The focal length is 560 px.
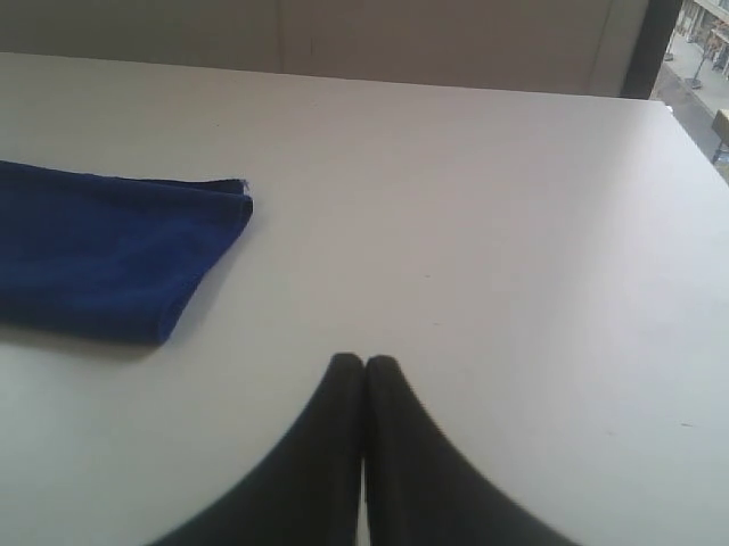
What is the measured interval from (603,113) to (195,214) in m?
0.48

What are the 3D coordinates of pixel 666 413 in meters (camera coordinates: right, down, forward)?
(0.165, 0.087, 0.308)

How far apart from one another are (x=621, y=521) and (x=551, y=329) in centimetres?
12.6

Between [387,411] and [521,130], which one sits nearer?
[387,411]

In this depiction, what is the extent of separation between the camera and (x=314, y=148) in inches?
22.27

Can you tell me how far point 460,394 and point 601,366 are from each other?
0.09 metres

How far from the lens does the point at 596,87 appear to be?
107.3 cm

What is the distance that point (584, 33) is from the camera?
39.75 inches

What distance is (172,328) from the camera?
1.142 ft

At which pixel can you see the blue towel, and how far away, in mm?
(104, 251), 394 mm

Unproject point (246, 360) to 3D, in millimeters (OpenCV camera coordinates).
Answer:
(-69, 63, 332)

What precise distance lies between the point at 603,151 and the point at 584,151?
0.02m

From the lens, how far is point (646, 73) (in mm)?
1058

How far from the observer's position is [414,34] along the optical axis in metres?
0.98

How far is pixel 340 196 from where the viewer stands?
490mm

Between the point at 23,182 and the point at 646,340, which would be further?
the point at 23,182

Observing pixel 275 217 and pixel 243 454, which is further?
pixel 275 217

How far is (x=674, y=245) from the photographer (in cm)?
44.0
